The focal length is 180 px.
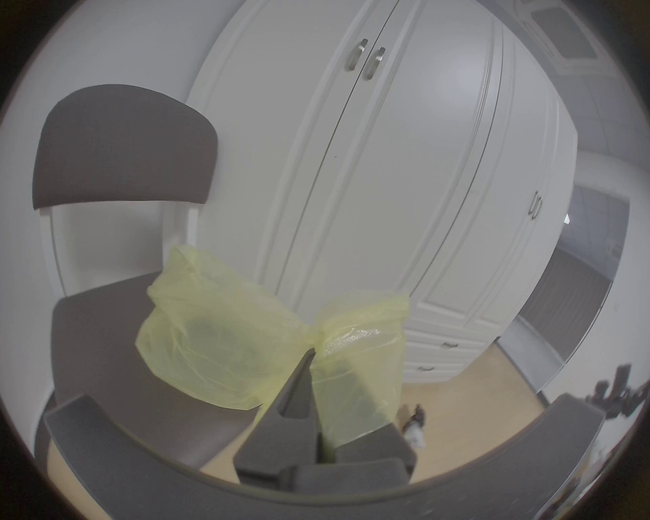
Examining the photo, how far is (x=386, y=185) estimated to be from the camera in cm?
38.8

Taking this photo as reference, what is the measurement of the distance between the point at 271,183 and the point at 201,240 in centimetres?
25.1

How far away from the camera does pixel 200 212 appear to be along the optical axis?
39.0 cm

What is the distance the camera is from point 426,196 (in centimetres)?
39.9

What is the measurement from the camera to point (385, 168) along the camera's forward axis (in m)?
0.37

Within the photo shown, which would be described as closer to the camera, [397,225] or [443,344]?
[397,225]

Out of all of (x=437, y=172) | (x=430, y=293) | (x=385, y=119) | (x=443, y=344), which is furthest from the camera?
(x=443, y=344)

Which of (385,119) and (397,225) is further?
(397,225)

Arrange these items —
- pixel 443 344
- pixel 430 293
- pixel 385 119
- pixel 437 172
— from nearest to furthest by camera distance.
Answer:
pixel 385 119 → pixel 437 172 → pixel 430 293 → pixel 443 344

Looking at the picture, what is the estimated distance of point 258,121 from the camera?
315 mm

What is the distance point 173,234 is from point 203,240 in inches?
3.45

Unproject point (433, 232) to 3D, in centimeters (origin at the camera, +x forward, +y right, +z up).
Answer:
(43.9, 30.5, 7.9)

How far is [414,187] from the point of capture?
39.0 cm

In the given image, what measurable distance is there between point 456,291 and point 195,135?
0.87m

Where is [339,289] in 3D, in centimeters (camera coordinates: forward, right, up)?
(50.2, 4.3, -8.3)

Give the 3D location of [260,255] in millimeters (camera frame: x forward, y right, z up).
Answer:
(450, -169, 14)

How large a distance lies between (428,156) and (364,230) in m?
0.25

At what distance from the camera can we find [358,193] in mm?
395

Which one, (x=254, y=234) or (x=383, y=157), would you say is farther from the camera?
(x=254, y=234)

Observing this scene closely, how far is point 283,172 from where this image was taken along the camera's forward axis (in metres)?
0.37

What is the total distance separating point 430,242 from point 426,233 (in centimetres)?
3.4

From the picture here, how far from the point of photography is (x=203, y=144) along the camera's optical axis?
282 millimetres

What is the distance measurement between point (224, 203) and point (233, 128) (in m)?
0.18
